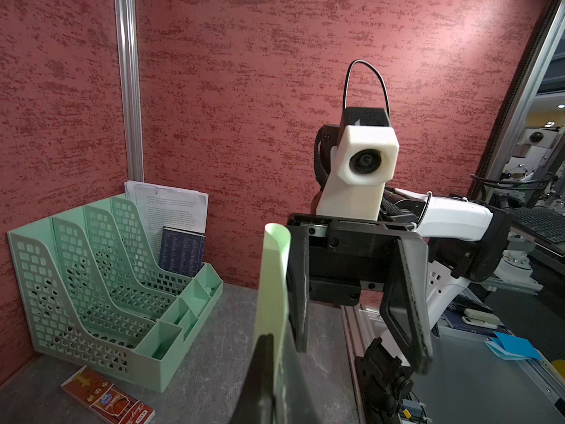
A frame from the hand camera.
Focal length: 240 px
[request] how far is the spot at (394, 288) from the spot at (457, 191) in real life
Use cm.
[reply] 67.7 cm
[request] Compute the norm of the vector from the spot at (406, 162) to the spot at (52, 291). Use cm.
[reply] 89.0 cm
[request] Who's farther from the camera here, the spot at (461, 357) or the spot at (106, 399)?
[reply] the spot at (461, 357)
